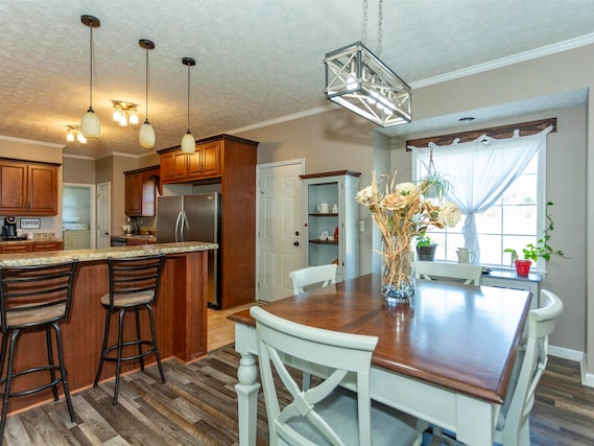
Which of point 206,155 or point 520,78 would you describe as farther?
point 206,155

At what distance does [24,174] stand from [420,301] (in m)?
6.44

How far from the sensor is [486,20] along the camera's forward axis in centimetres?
229

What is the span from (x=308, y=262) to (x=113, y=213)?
16.2 feet

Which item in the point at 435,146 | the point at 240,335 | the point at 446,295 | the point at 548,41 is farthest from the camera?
the point at 435,146

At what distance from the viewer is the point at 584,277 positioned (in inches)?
113

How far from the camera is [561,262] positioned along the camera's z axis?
299 centimetres

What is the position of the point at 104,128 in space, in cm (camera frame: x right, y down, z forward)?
(-303, -148, 497)

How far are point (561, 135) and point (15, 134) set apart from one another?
7.44 metres

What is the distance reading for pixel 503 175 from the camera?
10.7 ft

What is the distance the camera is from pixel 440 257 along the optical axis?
3.78m

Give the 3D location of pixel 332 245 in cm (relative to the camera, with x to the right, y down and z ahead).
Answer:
(44, 29, 397)

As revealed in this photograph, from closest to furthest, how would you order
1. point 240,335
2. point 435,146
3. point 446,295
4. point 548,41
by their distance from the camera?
point 240,335 → point 446,295 → point 548,41 → point 435,146

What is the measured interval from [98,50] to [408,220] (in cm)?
285

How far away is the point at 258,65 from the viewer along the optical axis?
9.65ft

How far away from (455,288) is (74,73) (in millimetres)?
3833

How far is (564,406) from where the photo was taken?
2.19 meters

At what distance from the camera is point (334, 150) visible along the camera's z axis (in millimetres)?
3981

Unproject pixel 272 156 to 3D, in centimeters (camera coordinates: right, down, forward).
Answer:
(-35, -97, 461)

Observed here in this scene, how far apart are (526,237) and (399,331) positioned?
2770 millimetres

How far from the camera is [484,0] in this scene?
2086mm

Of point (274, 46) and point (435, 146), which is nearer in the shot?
point (274, 46)

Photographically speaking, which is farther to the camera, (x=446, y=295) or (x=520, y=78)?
(x=520, y=78)
